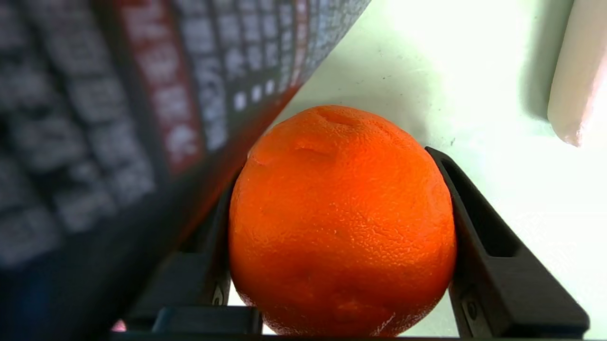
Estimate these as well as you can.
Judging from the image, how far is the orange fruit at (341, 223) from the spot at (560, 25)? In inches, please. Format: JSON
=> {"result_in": 4.3}
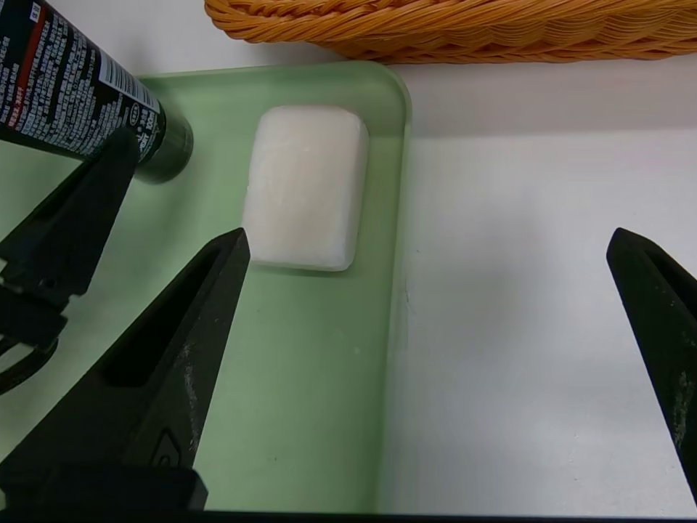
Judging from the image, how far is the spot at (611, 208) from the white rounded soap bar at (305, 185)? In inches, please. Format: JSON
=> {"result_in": 6.1}
